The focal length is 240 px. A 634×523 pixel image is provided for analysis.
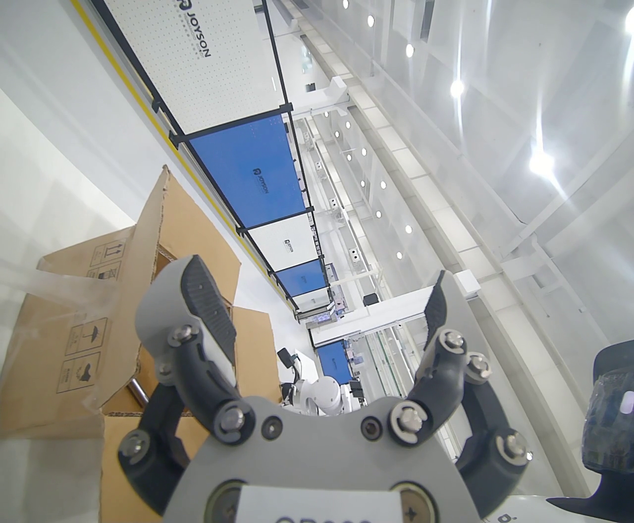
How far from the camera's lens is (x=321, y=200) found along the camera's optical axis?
6.760 m

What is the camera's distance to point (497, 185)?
396.3cm

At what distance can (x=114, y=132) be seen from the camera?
140.8cm

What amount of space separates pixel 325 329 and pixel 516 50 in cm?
597.1

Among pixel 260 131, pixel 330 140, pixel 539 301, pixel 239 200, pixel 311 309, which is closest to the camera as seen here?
pixel 260 131

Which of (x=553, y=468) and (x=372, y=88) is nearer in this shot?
(x=553, y=468)

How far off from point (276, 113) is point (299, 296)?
3.781 m

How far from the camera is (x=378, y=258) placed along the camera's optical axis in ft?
21.669

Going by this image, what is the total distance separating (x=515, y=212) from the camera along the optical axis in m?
3.802

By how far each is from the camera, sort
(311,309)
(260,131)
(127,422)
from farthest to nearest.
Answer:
1. (311,309)
2. (260,131)
3. (127,422)

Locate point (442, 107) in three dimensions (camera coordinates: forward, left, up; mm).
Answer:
(4454, -2356, 3006)

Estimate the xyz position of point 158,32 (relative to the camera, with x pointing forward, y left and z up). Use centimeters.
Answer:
(154.3, 116.8, 164.2)

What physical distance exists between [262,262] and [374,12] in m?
6.223

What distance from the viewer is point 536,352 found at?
150.34 inches

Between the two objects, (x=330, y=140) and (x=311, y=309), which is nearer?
(x=311, y=309)

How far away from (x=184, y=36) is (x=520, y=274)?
17.938 ft

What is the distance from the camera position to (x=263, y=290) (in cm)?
371.6

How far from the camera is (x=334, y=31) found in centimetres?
689.7

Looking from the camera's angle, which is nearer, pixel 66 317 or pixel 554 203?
pixel 66 317

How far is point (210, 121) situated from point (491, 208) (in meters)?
4.632

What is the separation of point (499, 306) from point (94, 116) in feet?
18.775

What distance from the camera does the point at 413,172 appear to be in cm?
549.5

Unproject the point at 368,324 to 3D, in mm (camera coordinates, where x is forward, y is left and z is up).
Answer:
(5436, -1101, -1441)
